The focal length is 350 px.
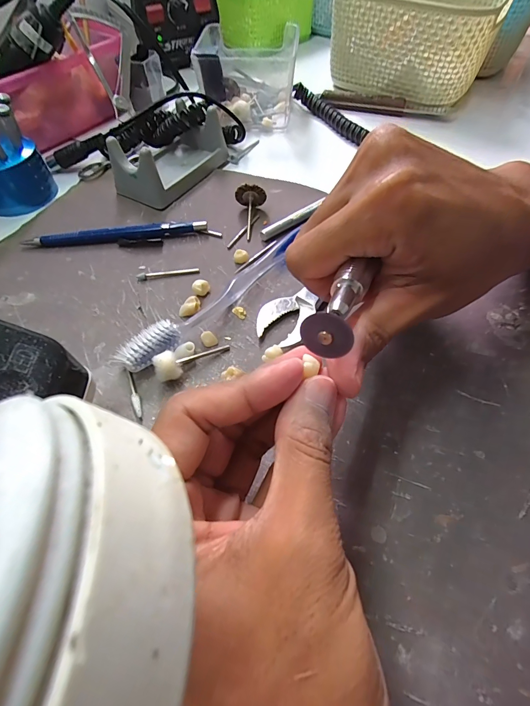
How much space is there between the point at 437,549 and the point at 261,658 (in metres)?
0.102

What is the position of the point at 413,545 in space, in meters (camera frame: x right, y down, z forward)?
(0.063, 0.082, 0.148)

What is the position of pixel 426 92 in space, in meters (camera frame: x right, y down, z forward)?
(0.166, -0.269, 0.358)

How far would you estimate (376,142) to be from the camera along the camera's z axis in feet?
0.429

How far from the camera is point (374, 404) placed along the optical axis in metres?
0.184

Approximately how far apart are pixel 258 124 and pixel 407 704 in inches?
16.93

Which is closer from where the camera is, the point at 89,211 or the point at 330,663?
the point at 330,663

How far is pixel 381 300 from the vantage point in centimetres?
14.2

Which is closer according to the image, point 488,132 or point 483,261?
point 483,261

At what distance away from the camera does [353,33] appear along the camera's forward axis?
357 mm

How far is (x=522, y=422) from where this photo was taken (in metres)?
0.178

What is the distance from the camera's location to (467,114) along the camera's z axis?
14.40 inches

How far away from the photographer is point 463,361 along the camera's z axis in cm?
19.9

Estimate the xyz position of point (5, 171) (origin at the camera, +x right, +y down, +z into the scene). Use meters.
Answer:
(-0.200, -0.140, 0.267)

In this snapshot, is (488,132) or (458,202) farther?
(488,132)

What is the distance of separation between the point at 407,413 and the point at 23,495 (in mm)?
178

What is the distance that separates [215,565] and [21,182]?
1.062ft

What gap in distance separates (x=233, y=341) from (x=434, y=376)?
11.6 cm

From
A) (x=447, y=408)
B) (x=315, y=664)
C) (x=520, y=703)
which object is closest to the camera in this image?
(x=315, y=664)

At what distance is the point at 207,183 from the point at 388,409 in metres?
0.244

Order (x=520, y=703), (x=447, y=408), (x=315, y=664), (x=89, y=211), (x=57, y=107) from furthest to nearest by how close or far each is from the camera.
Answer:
(x=57, y=107) > (x=89, y=211) > (x=447, y=408) > (x=520, y=703) > (x=315, y=664)

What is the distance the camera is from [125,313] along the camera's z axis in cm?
22.2

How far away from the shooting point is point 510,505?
15.6cm
